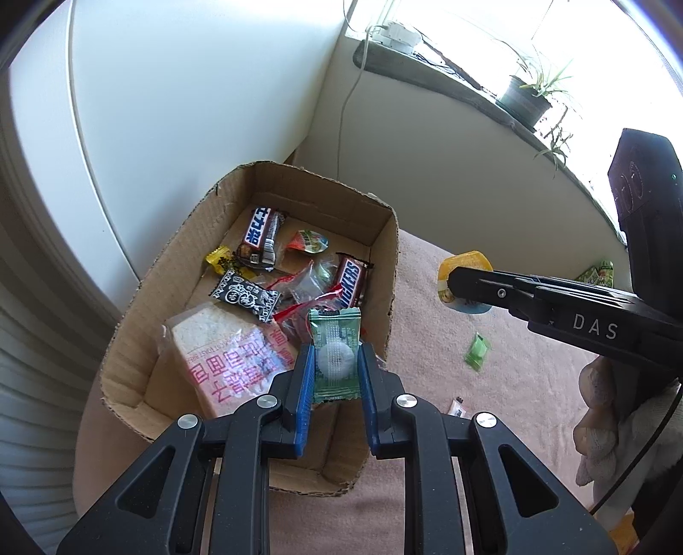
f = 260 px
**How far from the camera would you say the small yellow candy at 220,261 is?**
8.9in

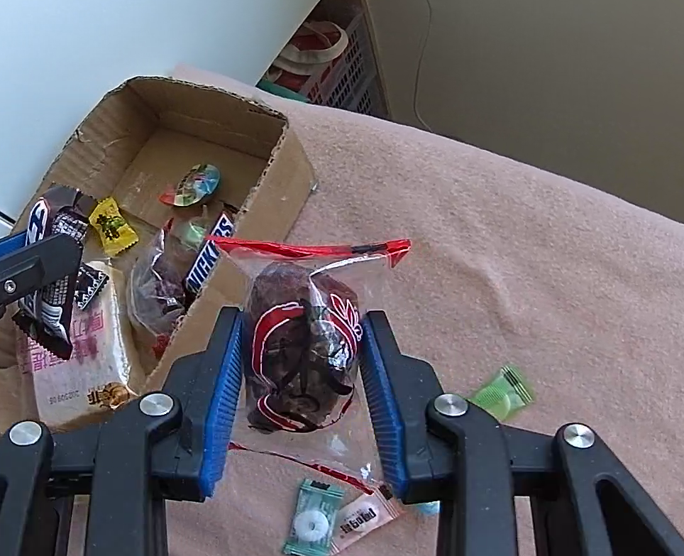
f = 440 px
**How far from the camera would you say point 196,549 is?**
8.7in

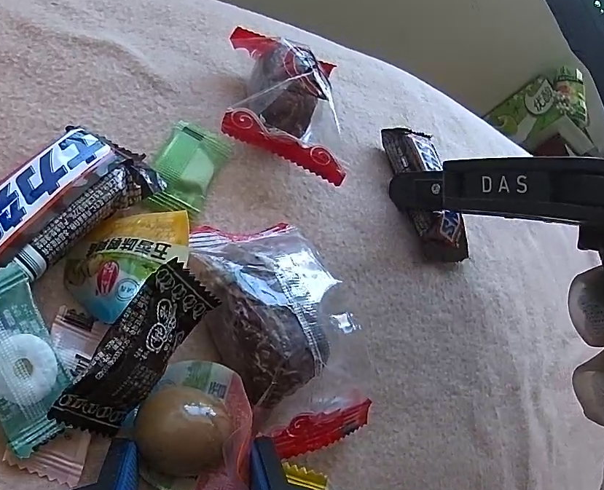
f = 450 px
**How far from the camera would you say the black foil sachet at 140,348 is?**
4.1in

